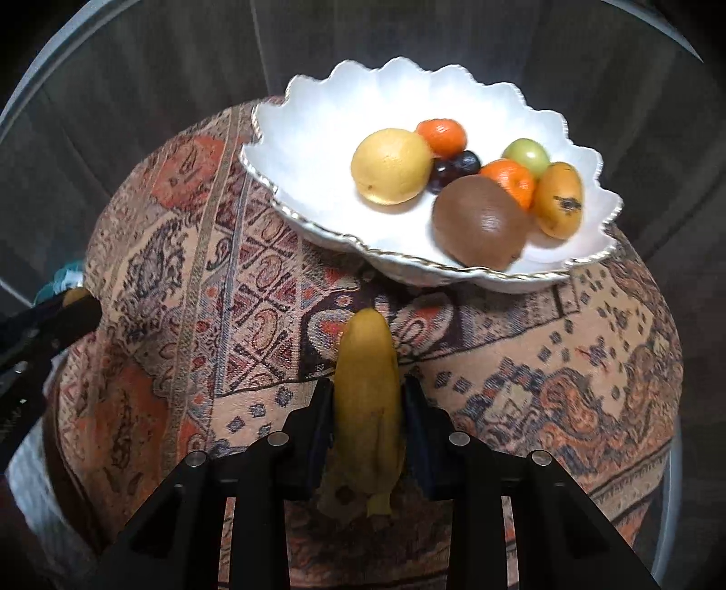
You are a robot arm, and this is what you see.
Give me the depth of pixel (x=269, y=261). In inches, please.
It's 7.3 in away.
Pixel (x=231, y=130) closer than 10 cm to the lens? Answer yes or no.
No.
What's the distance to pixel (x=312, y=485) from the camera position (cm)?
Approximately 6.4 cm.
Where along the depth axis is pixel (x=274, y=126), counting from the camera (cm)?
17.0 cm.
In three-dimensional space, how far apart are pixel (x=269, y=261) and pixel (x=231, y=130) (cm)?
approx 22.5 cm
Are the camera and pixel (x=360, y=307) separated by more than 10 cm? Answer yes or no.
Yes.
